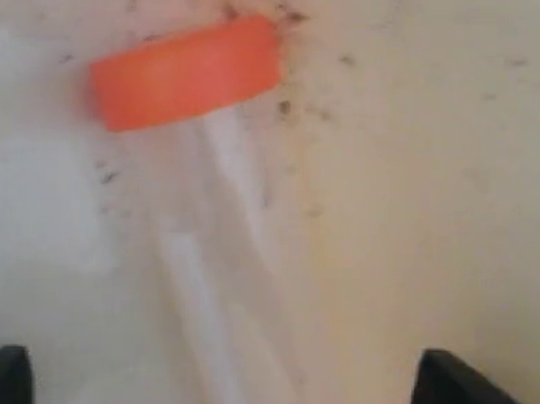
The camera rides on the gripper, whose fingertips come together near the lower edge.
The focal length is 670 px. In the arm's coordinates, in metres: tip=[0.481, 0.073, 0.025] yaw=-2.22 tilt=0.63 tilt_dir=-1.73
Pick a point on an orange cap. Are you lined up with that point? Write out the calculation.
Orange cap: at (180, 77)
Spot straight below the gripper: (167, 362)
Gap right in the image ≈ -0.010 m
Gap up in the image ≈ 0.054 m
Image right, in the arm's axes = (cos(yaw), sin(yaw)) = (cos(-2.22), sin(-2.22)) = (-0.605, -0.797)
Image up, in the arm's axes = (-sin(yaw), cos(yaw)) = (0.797, -0.605)
Move = gap right × image right + gap up × image up = -0.010 × (-0.605, -0.797) + 0.054 × (0.797, -0.605) = (0.049, -0.025) m
Target = tip + move = (0.481, 0.073) + (0.049, -0.025) = (0.530, 0.048) m
Distance to move = √(0.049² + (-0.025)²) = 0.055 m
Lined up (within 0.02 m)? 0.055 ≥ 0.02, so no
